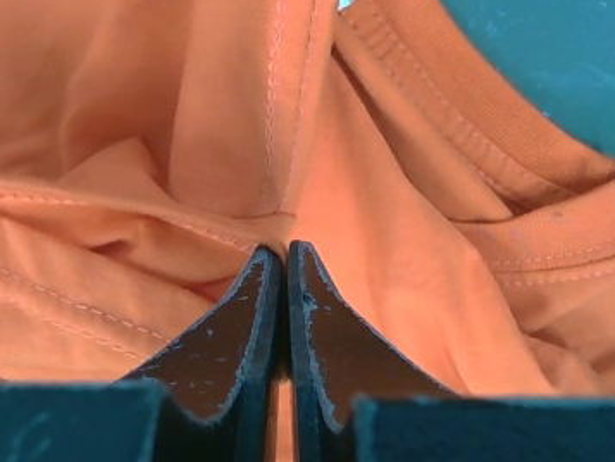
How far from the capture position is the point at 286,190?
0.173 meters

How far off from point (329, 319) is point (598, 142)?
0.458ft

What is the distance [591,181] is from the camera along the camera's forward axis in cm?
20.4

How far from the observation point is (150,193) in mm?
187

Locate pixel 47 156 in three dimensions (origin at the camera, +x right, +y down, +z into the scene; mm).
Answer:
(-79, -23, 203)

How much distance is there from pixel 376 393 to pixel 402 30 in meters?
0.139

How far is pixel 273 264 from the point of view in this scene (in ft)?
0.414

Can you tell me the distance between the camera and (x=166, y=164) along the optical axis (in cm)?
19.6

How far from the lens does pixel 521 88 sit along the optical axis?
19.8cm

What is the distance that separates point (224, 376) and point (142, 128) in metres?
0.133

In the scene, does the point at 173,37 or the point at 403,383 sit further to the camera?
the point at 173,37

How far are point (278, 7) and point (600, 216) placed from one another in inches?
4.56

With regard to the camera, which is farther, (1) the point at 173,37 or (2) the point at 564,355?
(2) the point at 564,355

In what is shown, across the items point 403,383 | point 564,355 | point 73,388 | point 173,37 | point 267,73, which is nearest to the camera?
point 73,388

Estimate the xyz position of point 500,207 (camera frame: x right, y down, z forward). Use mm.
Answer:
(58, -7, 204)

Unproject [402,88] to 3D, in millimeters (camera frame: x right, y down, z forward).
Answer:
(27, -41, 191)

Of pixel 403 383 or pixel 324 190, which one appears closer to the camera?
pixel 403 383

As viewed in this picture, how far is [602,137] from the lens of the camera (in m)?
0.203

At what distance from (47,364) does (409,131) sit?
0.400ft

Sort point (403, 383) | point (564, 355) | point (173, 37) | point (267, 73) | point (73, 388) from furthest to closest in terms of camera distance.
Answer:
1. point (564, 355)
2. point (173, 37)
3. point (267, 73)
4. point (403, 383)
5. point (73, 388)

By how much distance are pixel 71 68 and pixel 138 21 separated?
2.7cm

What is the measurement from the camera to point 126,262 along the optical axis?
191mm

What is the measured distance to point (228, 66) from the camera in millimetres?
170
